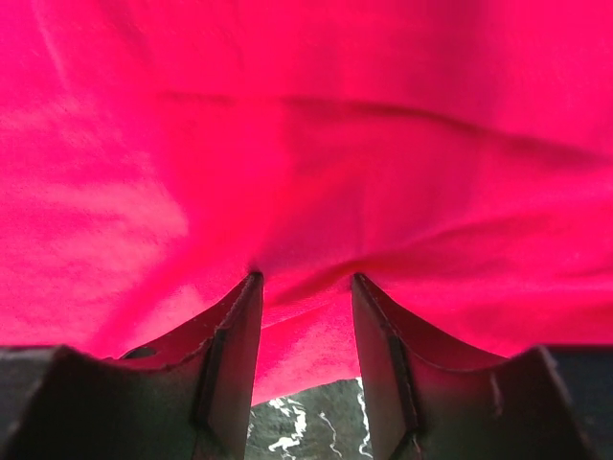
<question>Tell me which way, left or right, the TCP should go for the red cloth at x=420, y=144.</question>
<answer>right</answer>
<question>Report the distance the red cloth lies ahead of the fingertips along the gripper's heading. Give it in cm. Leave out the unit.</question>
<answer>1.8</answer>
